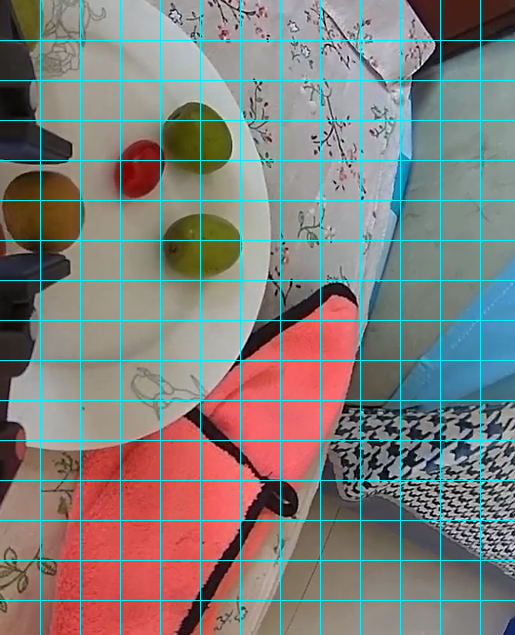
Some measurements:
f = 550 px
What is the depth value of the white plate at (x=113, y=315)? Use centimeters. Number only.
22
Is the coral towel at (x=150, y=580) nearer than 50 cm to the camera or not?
yes
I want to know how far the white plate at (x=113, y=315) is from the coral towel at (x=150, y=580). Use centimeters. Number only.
11
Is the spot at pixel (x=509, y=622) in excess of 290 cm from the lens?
no
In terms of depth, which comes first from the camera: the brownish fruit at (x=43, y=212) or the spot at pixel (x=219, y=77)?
brownish fruit at (x=43, y=212)
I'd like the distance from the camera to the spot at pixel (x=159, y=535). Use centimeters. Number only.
20
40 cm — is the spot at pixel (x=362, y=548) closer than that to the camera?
no
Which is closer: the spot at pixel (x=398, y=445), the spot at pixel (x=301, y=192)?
spot at pixel (x=301, y=192)
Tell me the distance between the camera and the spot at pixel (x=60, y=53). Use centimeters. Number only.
21
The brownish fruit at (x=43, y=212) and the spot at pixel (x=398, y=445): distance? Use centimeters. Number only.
38
